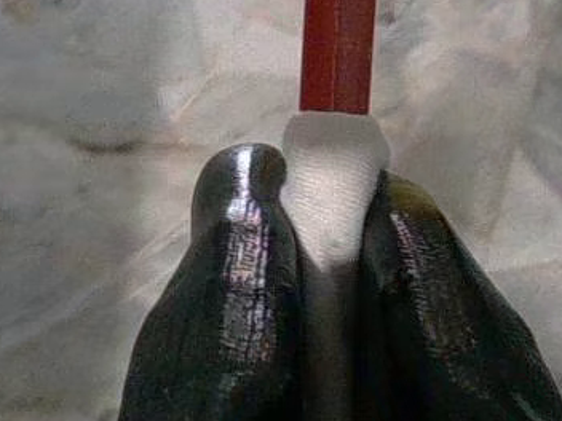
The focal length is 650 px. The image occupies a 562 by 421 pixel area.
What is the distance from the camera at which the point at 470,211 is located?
80.5 cm

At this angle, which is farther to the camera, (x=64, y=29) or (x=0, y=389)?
(x=64, y=29)

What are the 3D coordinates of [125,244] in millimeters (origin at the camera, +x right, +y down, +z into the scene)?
(-176, 38, 735)

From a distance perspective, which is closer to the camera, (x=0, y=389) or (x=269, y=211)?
(x=269, y=211)

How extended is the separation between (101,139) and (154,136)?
0.211ft

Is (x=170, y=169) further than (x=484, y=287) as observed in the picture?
Yes

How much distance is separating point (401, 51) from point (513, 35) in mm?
179

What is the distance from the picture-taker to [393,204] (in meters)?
0.076

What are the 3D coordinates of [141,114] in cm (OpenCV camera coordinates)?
(-17.7, -12.2, 80.4)

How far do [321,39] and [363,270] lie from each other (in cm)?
3.3

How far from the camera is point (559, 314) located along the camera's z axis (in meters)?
0.772

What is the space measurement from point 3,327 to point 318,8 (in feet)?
2.222

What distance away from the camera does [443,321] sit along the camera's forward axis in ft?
0.207

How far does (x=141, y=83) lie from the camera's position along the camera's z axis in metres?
0.819

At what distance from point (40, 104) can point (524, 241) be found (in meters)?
0.626

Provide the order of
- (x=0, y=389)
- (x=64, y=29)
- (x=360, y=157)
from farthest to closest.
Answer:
(x=64, y=29), (x=0, y=389), (x=360, y=157)

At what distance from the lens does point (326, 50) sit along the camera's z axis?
0.287 feet

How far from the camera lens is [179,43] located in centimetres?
84.9

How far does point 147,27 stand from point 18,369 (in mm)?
457

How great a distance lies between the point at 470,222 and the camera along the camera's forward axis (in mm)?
799

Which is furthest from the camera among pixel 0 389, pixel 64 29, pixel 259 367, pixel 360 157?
pixel 64 29

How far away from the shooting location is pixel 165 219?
29.66 inches

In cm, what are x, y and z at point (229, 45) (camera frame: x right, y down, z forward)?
(-7.1, -22.5, 85.7)
